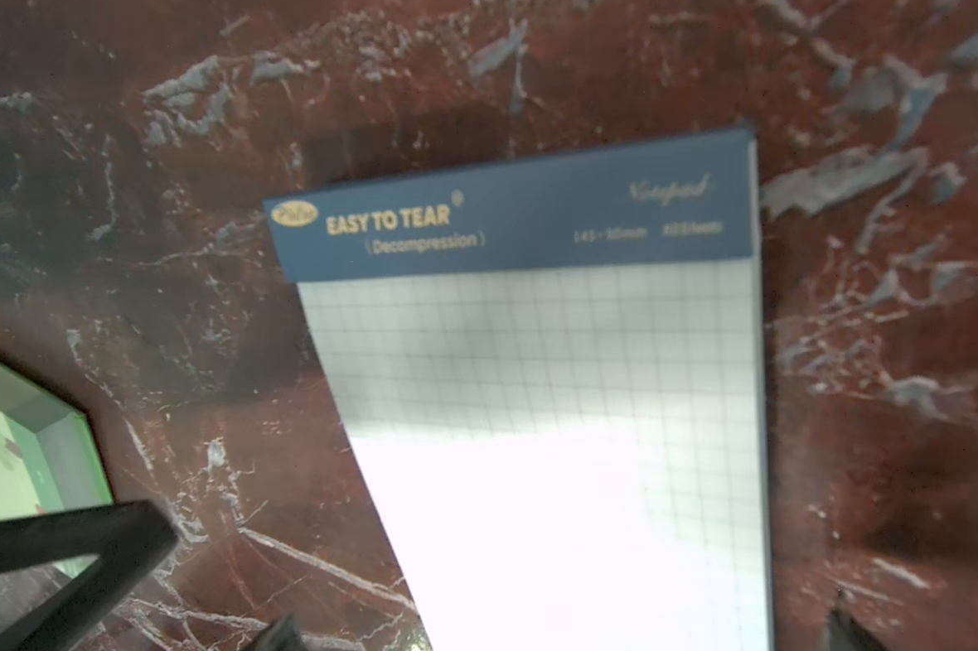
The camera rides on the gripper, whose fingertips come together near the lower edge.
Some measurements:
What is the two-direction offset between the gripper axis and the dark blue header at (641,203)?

Move 0.012 m to the right and 0.065 m up.

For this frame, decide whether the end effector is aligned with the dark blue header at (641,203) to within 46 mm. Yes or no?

no

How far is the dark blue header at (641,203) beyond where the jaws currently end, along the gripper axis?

Something like 0.022 m.

